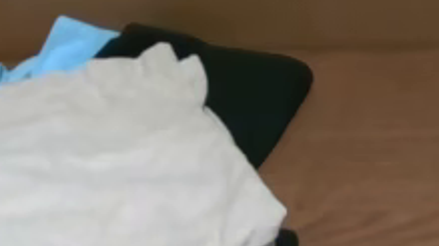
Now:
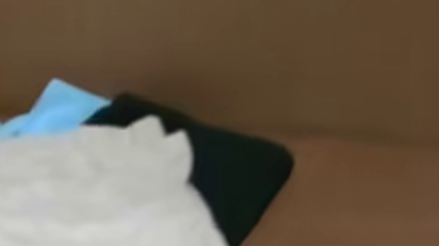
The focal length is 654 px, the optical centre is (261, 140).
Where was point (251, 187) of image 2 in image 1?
[270, 103]
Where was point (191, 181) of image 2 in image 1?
[207, 103]
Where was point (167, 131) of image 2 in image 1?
[179, 56]
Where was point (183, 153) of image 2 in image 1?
[197, 76]
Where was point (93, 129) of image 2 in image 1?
[103, 61]
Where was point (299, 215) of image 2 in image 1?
[321, 126]
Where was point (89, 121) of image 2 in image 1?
[99, 54]
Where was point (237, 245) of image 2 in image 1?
[260, 161]
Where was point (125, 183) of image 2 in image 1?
[139, 110]
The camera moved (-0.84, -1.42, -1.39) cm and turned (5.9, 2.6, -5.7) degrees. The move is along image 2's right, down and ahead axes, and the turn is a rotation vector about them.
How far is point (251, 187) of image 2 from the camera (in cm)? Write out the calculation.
Match in image 1: (270, 103)
Lens distortion: small
Without the rotation = (270, 103) rotated by (-5.9, -2.6, 5.7) degrees = (241, 170)
Parallax in y = 170 - 187 = -17 px
Pixels from centre = 170 - 140 = 30 px
Depth = (focal length * move down - pixels from centre * move ahead) / parallax = (654 * (-1.42) - 30 * (-1.39)) / (-17) = (-928.68 - (-41.7)) / (-17) = -886.98 / (-17) = 52.2 cm
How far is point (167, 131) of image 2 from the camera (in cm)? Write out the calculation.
Match in image 1: (179, 56)
Lens distortion: small
Without the rotation = (179, 56) rotated by (-5.9, -2.6, 5.7) degrees = (155, 114)
Parallax in y = 114 - 131 = -17 px
Pixels from centre = 114 - 140 = -26 px
Depth = (focal length * move down - pixels from centre * move ahead) / parallax = (654 * (-1.42) - (-26) * (-1.39)) / (-17) = (-928.68 - 36.14) / (-17) = -964.82 / (-17) = 56.8 cm
